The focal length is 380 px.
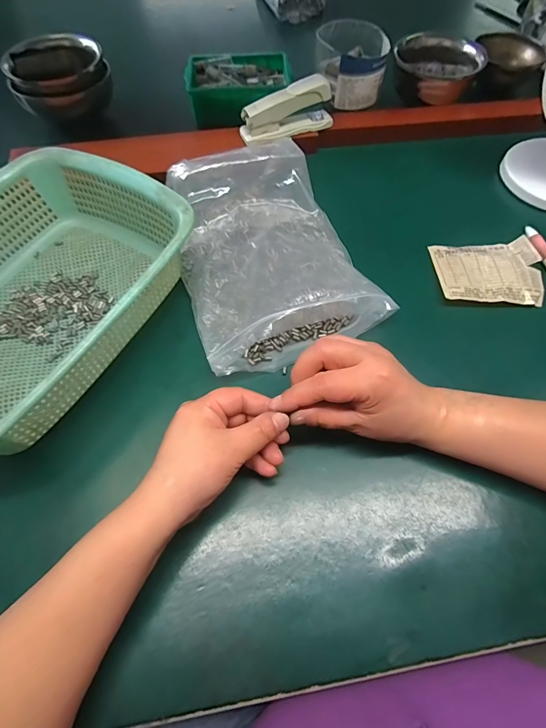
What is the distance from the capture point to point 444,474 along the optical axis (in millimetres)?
315

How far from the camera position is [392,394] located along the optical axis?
26.9 cm

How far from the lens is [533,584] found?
10.86 inches

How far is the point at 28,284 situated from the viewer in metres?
0.41

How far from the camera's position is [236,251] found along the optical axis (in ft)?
1.37

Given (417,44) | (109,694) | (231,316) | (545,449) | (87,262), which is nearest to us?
(109,694)

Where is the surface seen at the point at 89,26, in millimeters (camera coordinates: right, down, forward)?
(-538, -989, 1113)

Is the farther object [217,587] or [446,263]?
[446,263]

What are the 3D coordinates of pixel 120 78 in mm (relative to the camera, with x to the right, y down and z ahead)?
(-474, -889, 1184)

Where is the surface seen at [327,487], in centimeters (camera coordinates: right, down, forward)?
(4.5, 10.1, 31.1)

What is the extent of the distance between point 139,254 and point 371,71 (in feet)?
1.30

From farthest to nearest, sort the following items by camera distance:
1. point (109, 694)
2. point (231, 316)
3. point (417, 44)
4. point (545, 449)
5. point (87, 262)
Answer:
point (417, 44) > point (87, 262) > point (231, 316) > point (545, 449) > point (109, 694)

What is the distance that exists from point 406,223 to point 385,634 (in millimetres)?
621

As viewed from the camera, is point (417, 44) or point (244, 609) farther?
point (417, 44)

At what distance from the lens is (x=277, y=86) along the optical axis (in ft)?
1.80

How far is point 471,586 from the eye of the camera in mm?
273

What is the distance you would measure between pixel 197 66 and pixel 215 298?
403mm

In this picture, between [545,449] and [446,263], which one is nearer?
[545,449]

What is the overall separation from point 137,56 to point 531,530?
4.836ft

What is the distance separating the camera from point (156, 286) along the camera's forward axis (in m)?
0.37

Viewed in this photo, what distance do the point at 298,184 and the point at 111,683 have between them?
0.48 m

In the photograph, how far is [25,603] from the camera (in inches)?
8.69

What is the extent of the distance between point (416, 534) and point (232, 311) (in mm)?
258
